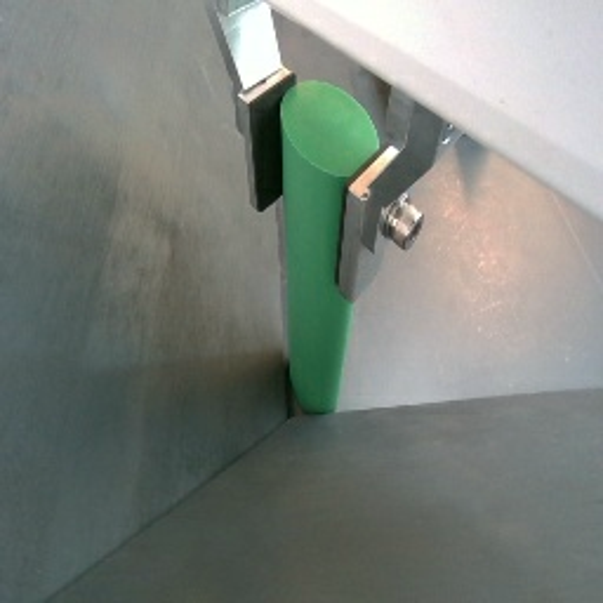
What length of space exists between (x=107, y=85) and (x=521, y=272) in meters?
0.308

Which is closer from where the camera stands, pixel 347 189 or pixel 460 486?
pixel 347 189

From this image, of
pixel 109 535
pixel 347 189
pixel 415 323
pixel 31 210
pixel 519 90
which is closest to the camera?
pixel 519 90

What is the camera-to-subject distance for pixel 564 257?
293 millimetres

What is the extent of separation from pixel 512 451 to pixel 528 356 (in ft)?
0.326

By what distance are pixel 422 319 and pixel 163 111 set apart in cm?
21.0

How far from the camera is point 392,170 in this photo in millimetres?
104

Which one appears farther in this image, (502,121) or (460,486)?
(460,486)

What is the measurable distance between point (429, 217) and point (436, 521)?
216mm

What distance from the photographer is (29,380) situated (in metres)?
0.135

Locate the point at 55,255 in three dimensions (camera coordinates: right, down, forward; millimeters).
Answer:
(-104, -15, 158)

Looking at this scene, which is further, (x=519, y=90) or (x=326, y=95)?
(x=326, y=95)

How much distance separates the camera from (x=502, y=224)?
308 mm

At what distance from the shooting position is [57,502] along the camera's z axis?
129mm

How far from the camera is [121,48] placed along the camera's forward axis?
234mm

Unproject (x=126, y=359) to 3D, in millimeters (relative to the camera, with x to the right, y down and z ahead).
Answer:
(-76, 20, 165)

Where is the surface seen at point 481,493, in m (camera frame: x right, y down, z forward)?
(0.078, 0.060, 0.151)

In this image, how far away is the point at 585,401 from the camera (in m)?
0.225

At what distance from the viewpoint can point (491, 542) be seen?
0.127m

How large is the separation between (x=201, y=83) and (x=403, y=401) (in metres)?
0.233

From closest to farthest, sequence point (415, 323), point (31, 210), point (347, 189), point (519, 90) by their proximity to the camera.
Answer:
point (519, 90) < point (347, 189) < point (31, 210) < point (415, 323)

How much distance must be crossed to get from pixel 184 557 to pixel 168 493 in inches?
1.33

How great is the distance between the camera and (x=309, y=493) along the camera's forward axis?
6.21 inches
